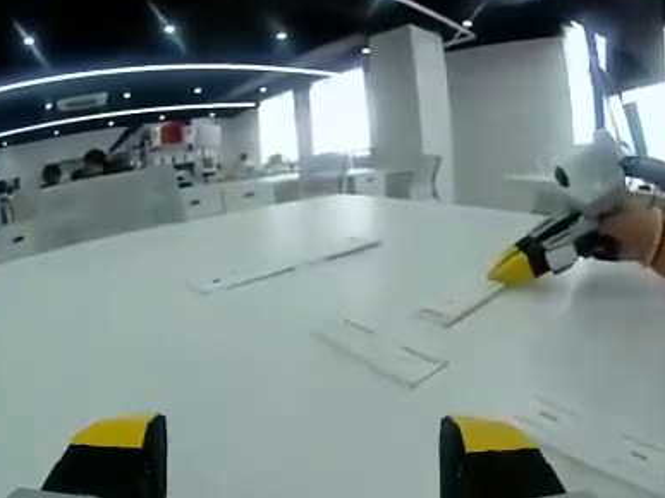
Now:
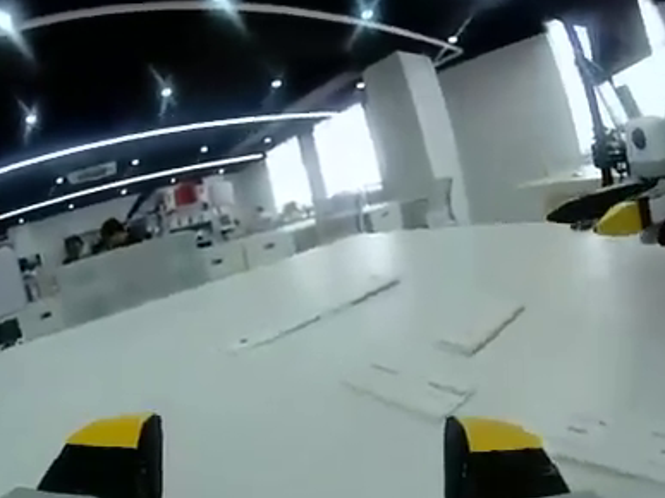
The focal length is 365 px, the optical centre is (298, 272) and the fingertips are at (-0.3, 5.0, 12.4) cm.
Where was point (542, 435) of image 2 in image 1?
[520, 421]
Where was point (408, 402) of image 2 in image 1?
[380, 363]
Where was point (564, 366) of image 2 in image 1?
[539, 354]
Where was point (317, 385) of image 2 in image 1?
[286, 335]
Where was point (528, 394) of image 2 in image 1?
[502, 374]
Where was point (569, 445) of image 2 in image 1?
[540, 430]
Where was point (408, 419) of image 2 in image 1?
[380, 380]
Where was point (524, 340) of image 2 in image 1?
[499, 323]
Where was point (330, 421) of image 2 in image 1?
[298, 373]
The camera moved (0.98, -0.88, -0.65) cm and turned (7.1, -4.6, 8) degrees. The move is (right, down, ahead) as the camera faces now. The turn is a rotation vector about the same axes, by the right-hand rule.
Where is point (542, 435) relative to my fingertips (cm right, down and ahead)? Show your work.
Match in image 1: (520, 421)
Lens distortion: too large to triangulate
Depth ≈ 16.0 cm
Right of the camera ≈ 14.1 cm
Down from the camera ≈ 9.4 cm
Offset = (right, down, depth) - fingertips = (14.1, 9.4, 16.0) - (-0.3, 5.0, 12.4) = (14.4, 4.4, 3.6) cm
Between the fingers? no
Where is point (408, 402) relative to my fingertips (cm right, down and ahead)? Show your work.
Match in image 1: (380, 363)
Lens distortion: too large to triangulate
Depth ≈ 24.9 cm
Right of the camera ≈ 8.1 cm
Down from the camera ≈ 9.6 cm
Offset = (right, down, depth) - fingertips = (8.1, 9.6, 24.9) - (-0.3, 5.0, 12.4) = (8.4, 4.6, 12.5) cm
Between the fingers? no
